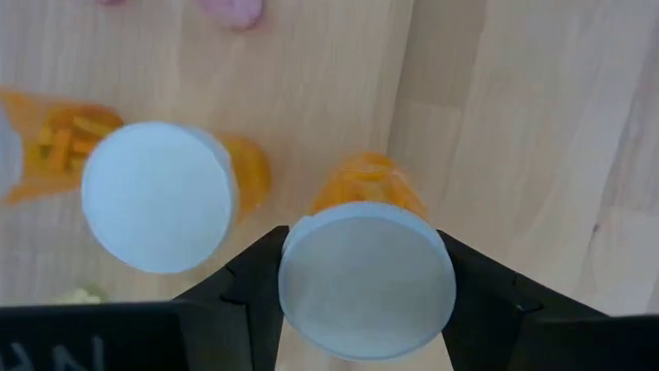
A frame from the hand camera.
Q1. Is the orange medicine bottle located at (x=367, y=265) at a shallower depth than the surface at (x=100, y=125)?
A1. yes

Q2. Is the surface at (x=229, y=42) further away from the camera than the surface at (x=548, y=302)?
A2. yes

Q3. How far into the scene is the surface at (x=264, y=108), counting from the camera? Give it in cm. Round it. Just the number.
A3. 16

Q4. How far off is the surface at (x=12, y=248) from whoever took this picture? Give it in cm. Round it. Just the number.
A4. 17

Q5. Find the depth of the surface at (x=302, y=347). Give it in cm. Round it. Just the number.
A5. 18

Q6. How far does the surface at (x=103, y=284) lie from the point of view of this shot? Give it in cm. Round it. Just the number.
A6. 17

Q7. How far is the orange medicine bottle located at (x=367, y=265) from the surface at (x=548, y=302)? Give it in cm. Round it. Just the number.
A7. 4

